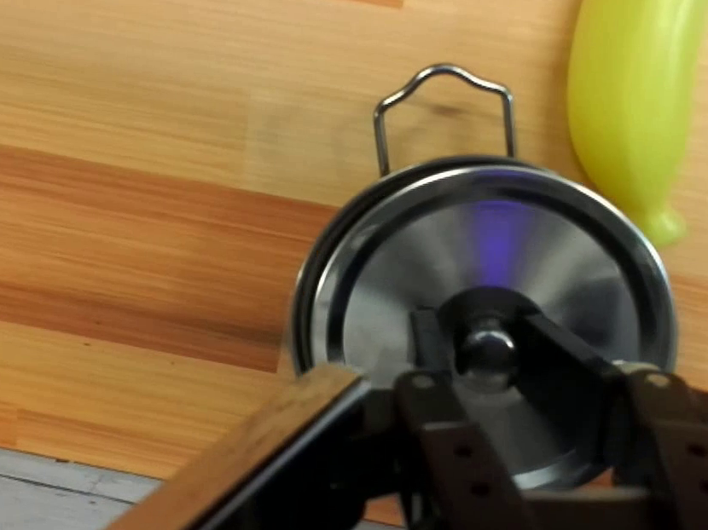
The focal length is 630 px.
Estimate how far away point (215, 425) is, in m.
0.232
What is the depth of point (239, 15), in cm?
19.3
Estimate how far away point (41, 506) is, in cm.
20.7
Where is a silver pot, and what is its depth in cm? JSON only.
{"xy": [473, 221], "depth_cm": 16.7}
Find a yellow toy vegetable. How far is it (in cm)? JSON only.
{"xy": [644, 13], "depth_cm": 15.5}
